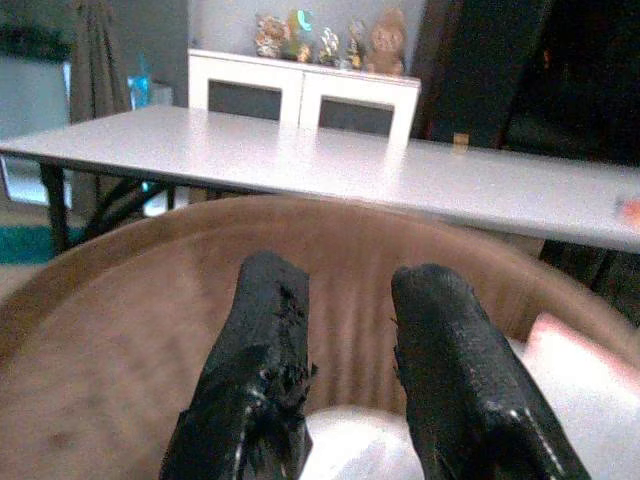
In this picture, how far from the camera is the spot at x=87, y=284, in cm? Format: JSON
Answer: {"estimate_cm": 42.2}
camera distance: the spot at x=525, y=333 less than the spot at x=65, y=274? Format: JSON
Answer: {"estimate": false}
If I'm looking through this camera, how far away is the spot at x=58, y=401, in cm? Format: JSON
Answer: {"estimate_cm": 37.1}
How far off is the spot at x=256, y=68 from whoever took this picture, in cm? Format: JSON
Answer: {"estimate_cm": 116.2}
